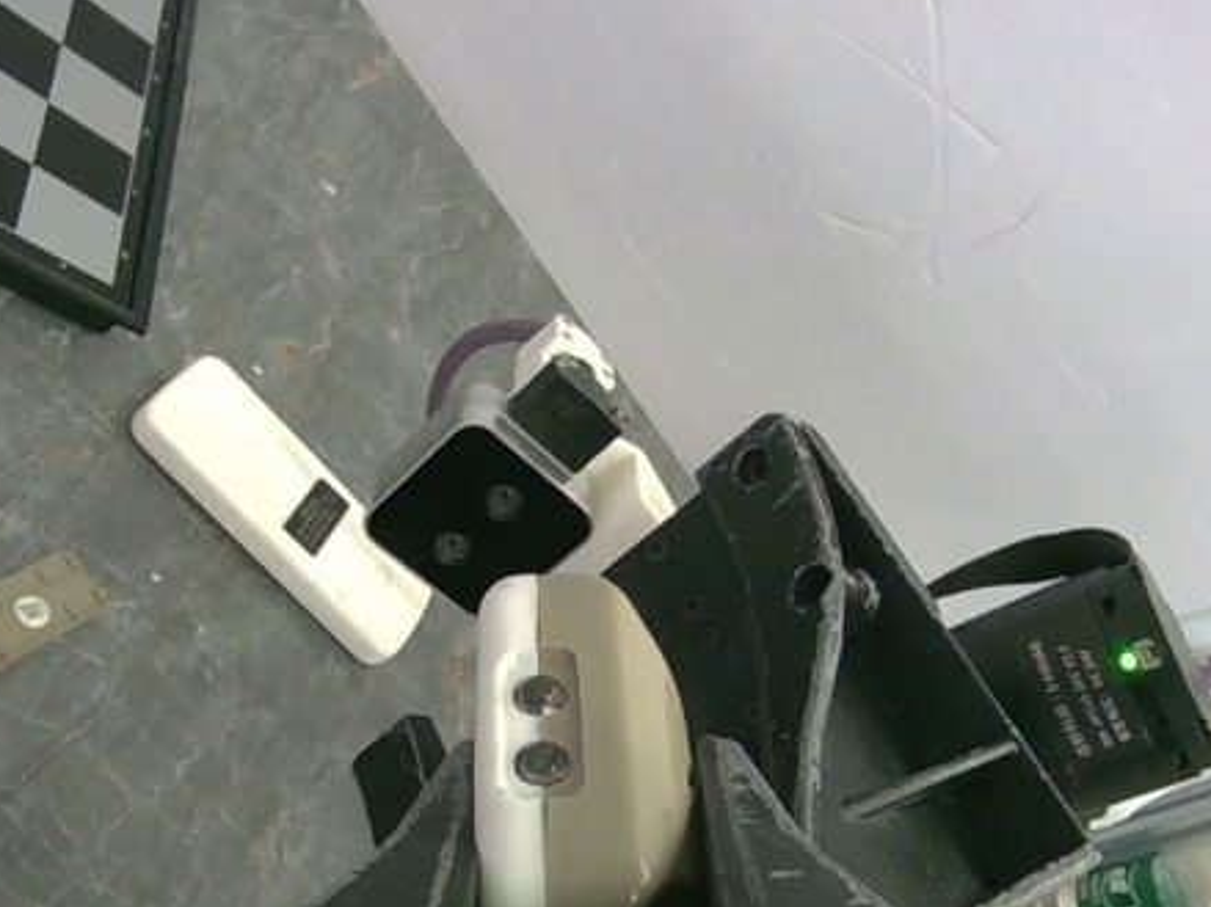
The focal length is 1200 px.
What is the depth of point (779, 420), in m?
0.228
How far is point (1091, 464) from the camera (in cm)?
72.5
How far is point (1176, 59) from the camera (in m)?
0.614
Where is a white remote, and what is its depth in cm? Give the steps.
Location: (211, 431)
Opposite edges: (165, 387), (409, 630)
Size in the image = sqrt((409 - 165)^2 + (630 - 387)^2) = 344 px
Real size: about 13.2 cm
Distance from the camera = focal length * real size / size in the image = 1200 * 13.2 / 344 = 46.0 cm
